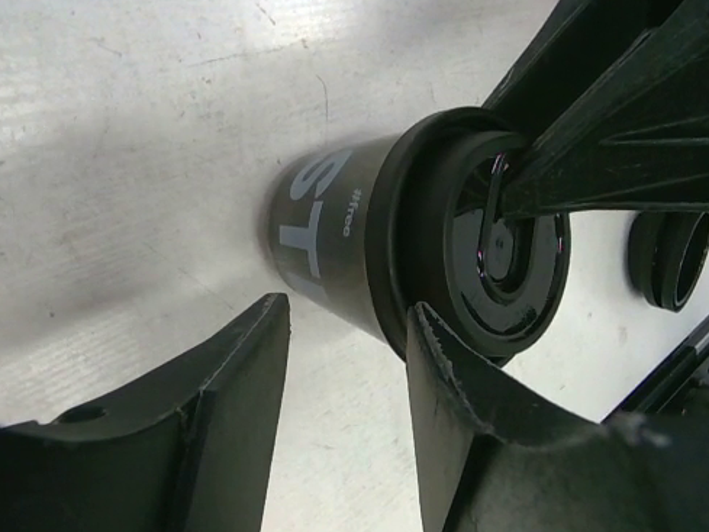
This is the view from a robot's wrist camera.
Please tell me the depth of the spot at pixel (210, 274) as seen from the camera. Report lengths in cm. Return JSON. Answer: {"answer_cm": 23.4}
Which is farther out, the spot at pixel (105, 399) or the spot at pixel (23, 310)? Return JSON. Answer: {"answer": "spot at pixel (23, 310)"}
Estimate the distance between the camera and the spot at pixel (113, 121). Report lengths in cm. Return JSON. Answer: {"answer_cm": 20.4}
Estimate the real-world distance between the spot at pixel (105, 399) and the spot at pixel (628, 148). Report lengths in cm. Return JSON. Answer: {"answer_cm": 15.0}
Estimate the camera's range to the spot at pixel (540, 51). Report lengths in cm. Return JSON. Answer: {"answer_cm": 18.5}
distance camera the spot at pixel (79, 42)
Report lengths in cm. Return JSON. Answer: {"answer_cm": 19.4}
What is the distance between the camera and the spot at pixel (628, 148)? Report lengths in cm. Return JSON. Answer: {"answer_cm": 16.3}
